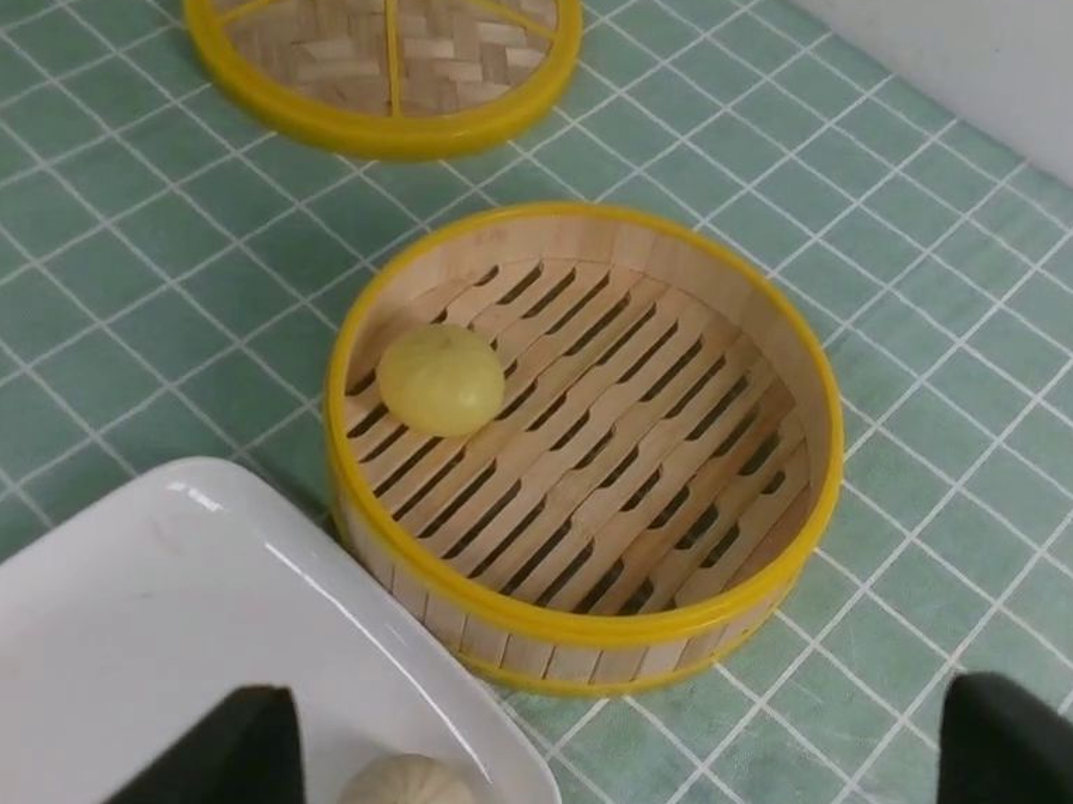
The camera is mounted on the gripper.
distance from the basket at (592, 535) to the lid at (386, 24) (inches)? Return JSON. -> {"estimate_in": 13.2}
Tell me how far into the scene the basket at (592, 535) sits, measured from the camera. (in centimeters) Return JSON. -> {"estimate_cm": 55.4}
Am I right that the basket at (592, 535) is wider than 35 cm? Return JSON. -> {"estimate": false}
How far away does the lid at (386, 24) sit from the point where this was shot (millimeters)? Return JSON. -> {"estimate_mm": 712}
